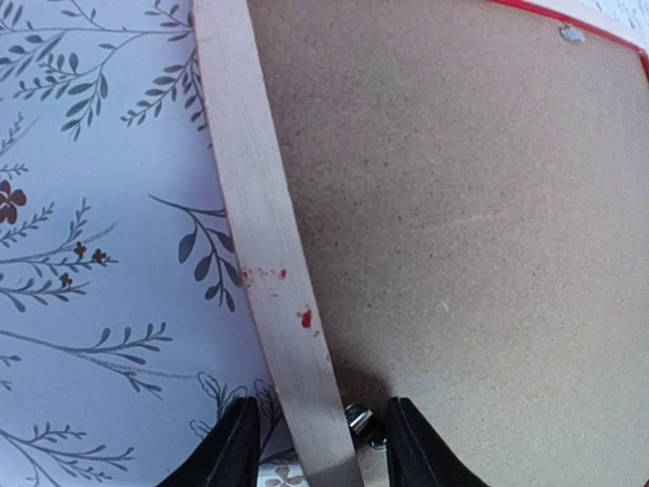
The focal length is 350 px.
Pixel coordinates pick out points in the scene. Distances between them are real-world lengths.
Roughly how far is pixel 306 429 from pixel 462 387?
6.0 cm

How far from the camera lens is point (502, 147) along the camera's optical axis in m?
0.119

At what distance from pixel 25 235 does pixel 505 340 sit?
0.169 metres

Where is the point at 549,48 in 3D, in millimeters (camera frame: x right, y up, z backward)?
(115, 96, -130)

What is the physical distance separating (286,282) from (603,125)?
7.14 inches

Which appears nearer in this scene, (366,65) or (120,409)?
(120,409)

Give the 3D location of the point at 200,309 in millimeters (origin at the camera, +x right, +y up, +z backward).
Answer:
(-34, -20, -93)

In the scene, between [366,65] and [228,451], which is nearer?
[228,451]

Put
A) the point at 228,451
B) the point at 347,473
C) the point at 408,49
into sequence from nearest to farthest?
the point at 228,451 → the point at 347,473 → the point at 408,49

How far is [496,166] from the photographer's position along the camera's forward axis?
0.385 feet

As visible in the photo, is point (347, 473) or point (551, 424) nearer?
point (347, 473)

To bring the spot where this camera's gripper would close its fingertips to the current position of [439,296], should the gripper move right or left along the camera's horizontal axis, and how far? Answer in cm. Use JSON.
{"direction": "right", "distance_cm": 3.9}

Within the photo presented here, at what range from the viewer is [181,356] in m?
0.090

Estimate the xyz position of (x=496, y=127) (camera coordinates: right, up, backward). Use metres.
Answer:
(0.068, 0.043, -0.119)

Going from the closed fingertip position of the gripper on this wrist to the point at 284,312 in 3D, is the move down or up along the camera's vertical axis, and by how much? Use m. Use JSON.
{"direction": "up", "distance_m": 0.033}

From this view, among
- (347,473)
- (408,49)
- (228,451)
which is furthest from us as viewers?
(408,49)

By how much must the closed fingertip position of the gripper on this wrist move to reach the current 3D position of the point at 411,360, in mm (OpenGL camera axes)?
(29, 11, -14)

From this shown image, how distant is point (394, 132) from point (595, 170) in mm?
113

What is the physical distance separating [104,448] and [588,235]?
0.210m

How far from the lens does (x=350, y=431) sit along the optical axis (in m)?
0.101

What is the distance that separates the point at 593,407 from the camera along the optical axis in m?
0.129

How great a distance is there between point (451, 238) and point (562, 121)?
0.290 ft

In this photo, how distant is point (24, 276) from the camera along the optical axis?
77mm

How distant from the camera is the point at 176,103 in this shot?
9.2 cm

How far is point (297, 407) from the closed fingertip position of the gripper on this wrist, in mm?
9

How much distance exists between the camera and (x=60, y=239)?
0.267 feet

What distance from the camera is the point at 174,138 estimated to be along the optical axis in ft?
0.301
